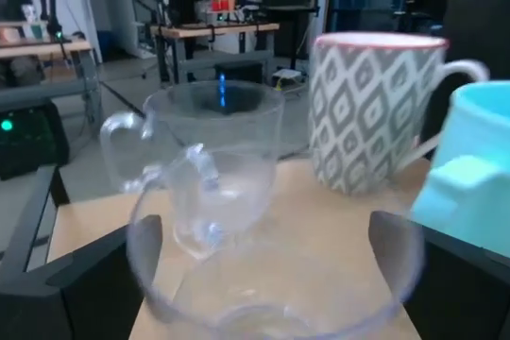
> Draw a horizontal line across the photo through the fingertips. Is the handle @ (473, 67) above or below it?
In the photo, the handle @ (473, 67) is above the fingertips.
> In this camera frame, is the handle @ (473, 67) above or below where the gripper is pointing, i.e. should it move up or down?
It's up.
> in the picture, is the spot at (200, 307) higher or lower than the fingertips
In the picture, the spot at (200, 307) appears lower than the fingertips.
